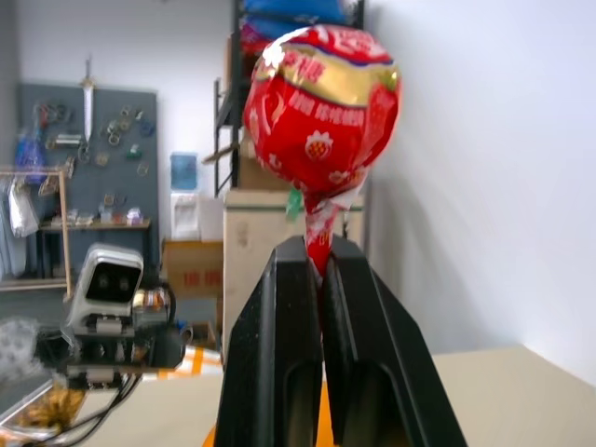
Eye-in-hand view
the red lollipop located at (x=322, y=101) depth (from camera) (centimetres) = 6.9
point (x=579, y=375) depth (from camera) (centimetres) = 62.1
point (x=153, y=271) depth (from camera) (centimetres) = 33.4
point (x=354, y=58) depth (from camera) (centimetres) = 7.2
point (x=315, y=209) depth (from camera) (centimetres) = 7.9
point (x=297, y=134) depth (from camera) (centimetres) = 7.1
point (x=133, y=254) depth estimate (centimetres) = 32.2
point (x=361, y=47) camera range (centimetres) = 7.5
